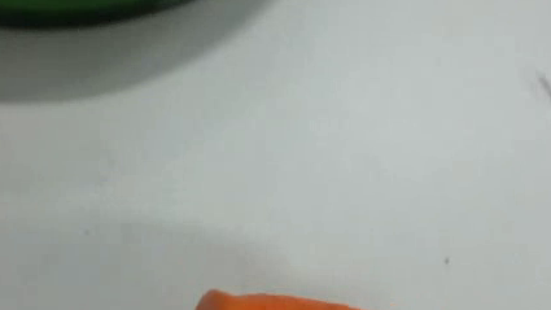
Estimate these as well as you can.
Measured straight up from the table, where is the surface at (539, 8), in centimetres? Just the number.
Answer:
0.0
